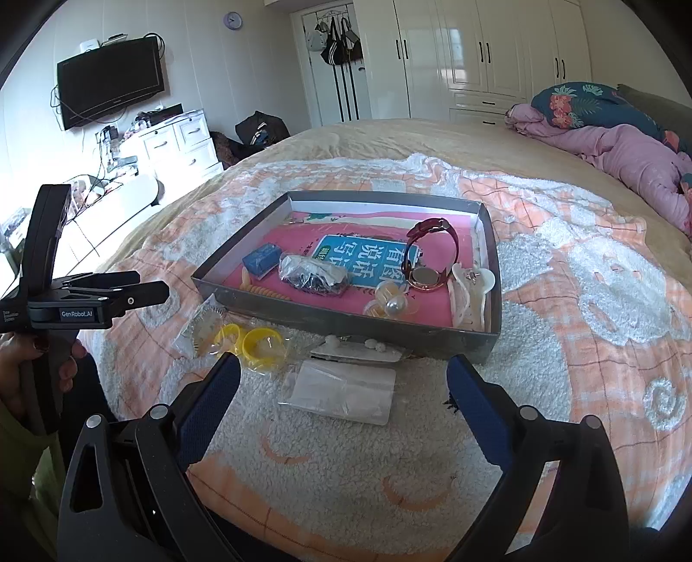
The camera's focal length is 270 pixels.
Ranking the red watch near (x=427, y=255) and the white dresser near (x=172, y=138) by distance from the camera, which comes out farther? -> Probably the white dresser.
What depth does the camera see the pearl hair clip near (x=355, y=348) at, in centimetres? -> 20 cm or so.
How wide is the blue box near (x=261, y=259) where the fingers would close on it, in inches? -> 2 in, roughly.
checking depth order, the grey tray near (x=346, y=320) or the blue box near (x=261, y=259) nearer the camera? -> The grey tray is in front.
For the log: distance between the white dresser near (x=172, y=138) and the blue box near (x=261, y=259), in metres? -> About 1.52 m.
